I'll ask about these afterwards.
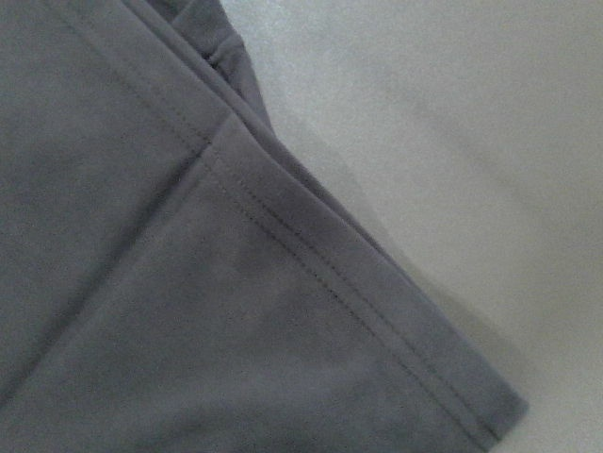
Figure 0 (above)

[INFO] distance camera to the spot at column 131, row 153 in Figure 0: 159mm
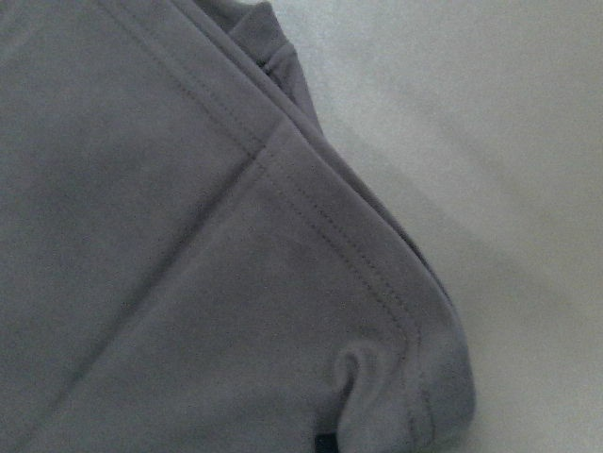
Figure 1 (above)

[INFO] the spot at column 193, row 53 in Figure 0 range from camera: 158mm
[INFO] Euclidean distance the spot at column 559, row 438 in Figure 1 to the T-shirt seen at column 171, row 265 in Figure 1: 156mm
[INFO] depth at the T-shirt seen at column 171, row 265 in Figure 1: 171mm
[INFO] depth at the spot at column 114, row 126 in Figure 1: 176mm
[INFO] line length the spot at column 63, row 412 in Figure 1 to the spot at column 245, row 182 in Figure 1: 117mm
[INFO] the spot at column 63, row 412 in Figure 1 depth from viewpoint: 174mm
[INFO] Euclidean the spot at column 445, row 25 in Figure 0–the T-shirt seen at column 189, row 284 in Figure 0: 129mm
